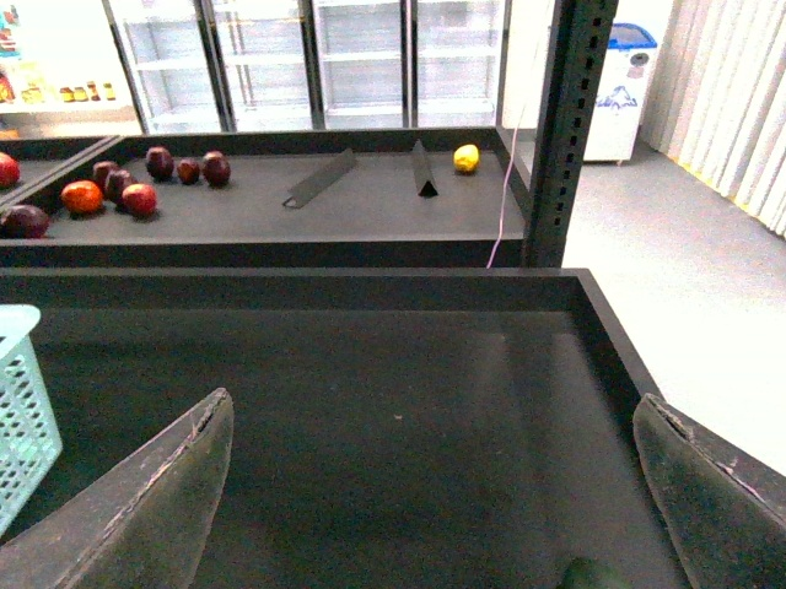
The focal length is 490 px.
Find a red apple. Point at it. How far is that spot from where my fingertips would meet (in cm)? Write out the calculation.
Where the fingertips would meet: at (431, 410), depth ≈ 10.0 cm
Red apple: at (140, 199), depth ≈ 114.5 cm
Forward = object depth - fingertip depth = 114.5 - 10.0 = 104.5 cm
Right of the fingertips ≈ -60.3 cm
Down from the fingertips ≈ -26.1 cm
Distance = √(forward² + right² + down²) = √(104.5² + (-60.3)² + (-26.1)²) = 123.4 cm
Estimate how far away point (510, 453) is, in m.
0.57
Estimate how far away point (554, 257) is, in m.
0.80
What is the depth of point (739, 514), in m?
0.07
